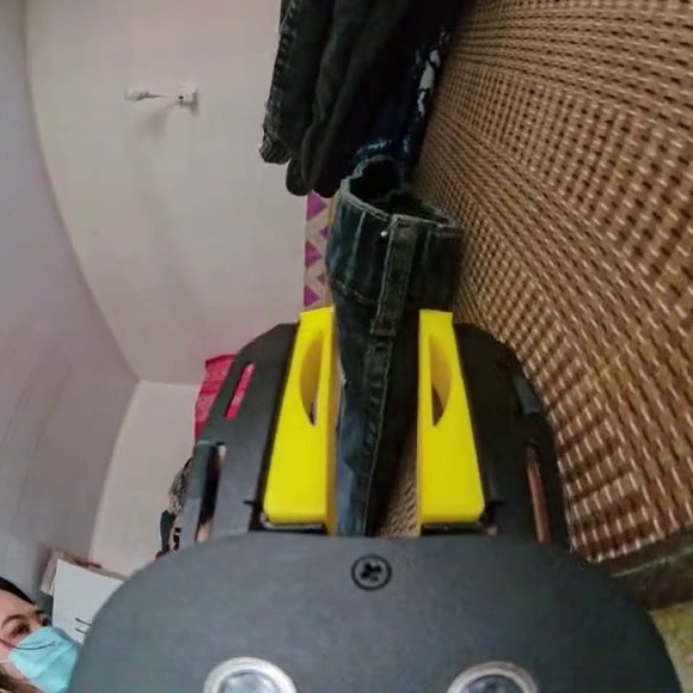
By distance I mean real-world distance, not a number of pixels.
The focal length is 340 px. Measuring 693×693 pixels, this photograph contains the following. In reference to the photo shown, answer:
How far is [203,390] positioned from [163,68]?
2.550m

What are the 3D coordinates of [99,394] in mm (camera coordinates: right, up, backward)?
(-2363, -496, -2823)

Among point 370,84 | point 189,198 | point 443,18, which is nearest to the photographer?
point 443,18

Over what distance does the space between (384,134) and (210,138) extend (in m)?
1.900

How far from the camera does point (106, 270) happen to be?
2.399 metres

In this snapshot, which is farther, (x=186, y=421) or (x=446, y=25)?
(x=186, y=421)

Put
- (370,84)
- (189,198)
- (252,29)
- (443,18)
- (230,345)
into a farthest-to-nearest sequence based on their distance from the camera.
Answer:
(230,345)
(189,198)
(252,29)
(370,84)
(443,18)

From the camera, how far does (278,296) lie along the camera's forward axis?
2667 mm

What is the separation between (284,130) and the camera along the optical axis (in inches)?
13.80

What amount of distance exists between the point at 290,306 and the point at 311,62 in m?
2.518

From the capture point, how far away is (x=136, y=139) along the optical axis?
5.402 ft

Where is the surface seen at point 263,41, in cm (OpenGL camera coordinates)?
(-47.8, 152.2, -128.2)

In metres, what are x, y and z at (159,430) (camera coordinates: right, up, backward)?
(-1.886, -0.860, -3.154)

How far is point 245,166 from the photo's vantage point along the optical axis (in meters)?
1.844

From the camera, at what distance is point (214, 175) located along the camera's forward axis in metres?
1.879

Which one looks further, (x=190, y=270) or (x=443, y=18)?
(x=190, y=270)

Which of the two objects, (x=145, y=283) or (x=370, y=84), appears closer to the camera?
(x=370, y=84)

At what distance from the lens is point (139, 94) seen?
4.384ft

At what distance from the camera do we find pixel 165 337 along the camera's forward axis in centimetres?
299.5

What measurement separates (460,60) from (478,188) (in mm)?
121

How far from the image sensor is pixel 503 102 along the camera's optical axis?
14.3cm

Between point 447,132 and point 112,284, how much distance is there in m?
3.097

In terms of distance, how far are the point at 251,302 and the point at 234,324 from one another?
1.013 feet
